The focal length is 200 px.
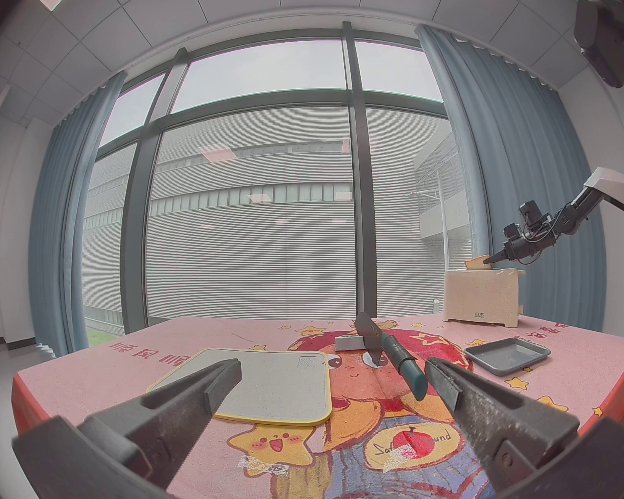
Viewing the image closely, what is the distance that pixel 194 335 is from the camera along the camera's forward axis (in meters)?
0.47

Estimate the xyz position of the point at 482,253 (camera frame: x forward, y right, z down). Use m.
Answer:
(0.771, 0.820, 0.007)

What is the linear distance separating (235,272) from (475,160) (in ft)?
4.79

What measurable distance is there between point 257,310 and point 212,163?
0.98 m

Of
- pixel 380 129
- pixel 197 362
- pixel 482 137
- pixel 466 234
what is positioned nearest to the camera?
pixel 197 362

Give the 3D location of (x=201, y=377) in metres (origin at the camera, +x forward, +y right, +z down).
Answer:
(0.071, -0.049, 0.055)

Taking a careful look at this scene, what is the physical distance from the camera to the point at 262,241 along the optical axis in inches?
44.21

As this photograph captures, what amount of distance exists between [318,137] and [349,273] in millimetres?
846

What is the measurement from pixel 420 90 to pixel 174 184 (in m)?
1.86

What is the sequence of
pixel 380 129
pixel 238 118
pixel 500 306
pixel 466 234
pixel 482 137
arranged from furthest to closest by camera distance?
pixel 238 118 > pixel 380 129 > pixel 466 234 > pixel 482 137 > pixel 500 306

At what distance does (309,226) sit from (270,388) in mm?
929

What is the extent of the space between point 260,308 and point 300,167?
848mm

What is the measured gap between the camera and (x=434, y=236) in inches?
40.31

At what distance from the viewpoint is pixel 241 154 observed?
3.867 feet

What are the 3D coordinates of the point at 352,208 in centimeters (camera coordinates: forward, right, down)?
(110.6, 22.4, -23.5)

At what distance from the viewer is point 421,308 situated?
0.99 meters

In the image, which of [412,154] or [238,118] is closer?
[412,154]

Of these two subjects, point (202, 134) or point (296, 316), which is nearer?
point (296, 316)

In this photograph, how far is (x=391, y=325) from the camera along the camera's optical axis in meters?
0.54

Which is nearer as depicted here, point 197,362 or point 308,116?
point 197,362

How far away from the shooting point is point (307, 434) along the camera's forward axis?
0.16m

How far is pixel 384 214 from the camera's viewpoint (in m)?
1.06

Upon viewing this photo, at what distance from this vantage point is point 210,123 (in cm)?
121.9
